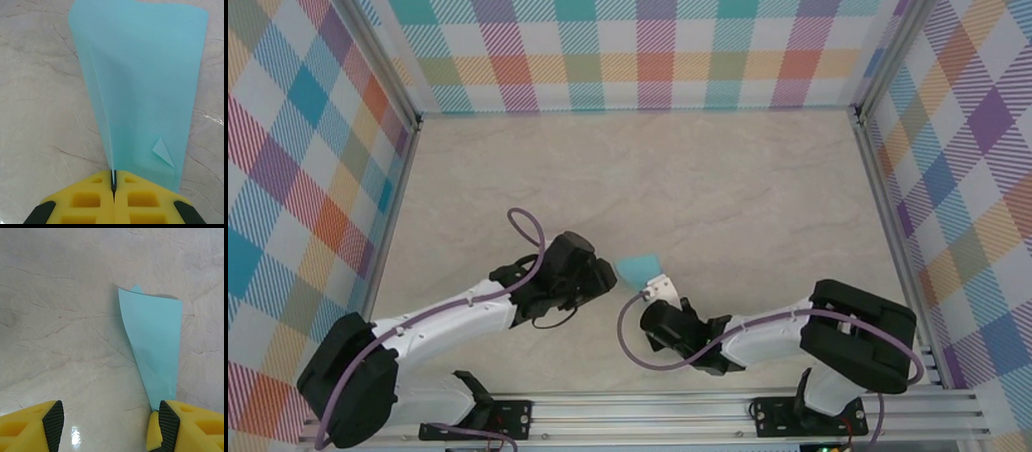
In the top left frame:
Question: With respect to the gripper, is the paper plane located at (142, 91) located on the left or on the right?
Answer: Right

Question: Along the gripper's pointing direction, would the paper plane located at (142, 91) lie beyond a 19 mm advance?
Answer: Yes

